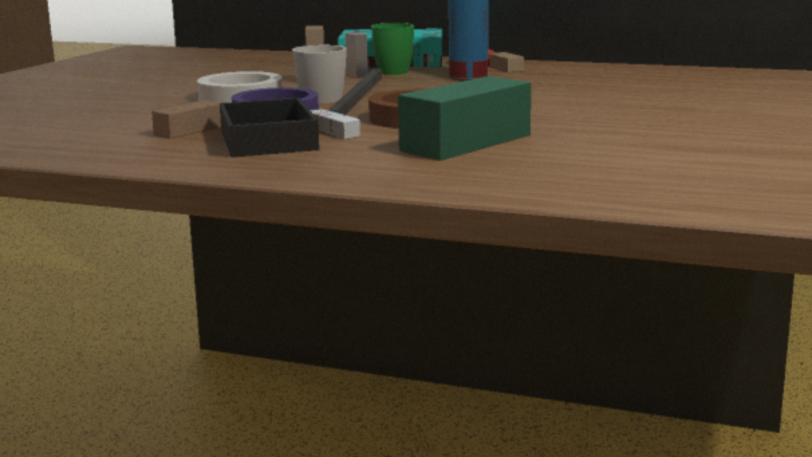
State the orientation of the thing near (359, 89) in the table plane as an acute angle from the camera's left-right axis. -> 81°
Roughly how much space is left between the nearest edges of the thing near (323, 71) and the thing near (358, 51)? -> 11 cm
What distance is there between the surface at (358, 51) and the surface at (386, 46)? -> 4 cm
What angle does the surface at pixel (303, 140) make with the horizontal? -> 90°
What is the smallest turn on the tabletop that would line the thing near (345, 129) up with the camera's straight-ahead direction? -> 38°
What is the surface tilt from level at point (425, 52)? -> 90°
